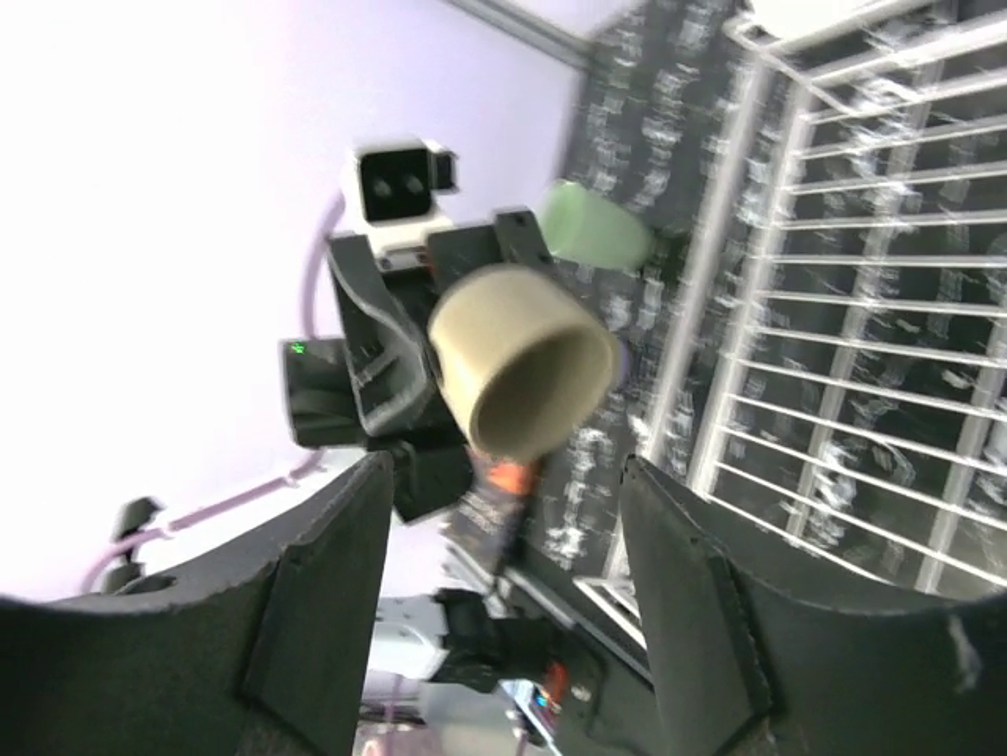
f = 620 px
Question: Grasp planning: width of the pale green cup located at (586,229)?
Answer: 6.7 centimeters

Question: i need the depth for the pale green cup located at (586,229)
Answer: 61.7 centimeters

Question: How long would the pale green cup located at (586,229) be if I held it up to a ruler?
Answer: 12.4 centimeters

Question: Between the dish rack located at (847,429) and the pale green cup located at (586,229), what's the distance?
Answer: 31.0 centimeters

